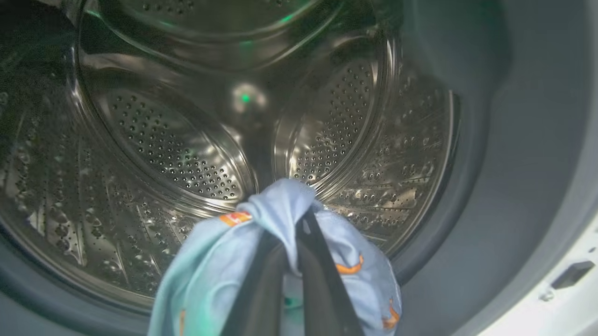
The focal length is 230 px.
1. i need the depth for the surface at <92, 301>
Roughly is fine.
about 17 centimeters
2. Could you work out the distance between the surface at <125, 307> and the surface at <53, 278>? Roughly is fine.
about 6 centimeters
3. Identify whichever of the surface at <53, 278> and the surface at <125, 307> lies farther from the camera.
the surface at <125, 307>
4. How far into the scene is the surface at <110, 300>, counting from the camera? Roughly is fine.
about 18 centimeters
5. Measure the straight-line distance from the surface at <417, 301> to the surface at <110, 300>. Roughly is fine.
about 25 centimeters
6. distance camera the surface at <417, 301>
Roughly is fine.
about 18 centimeters
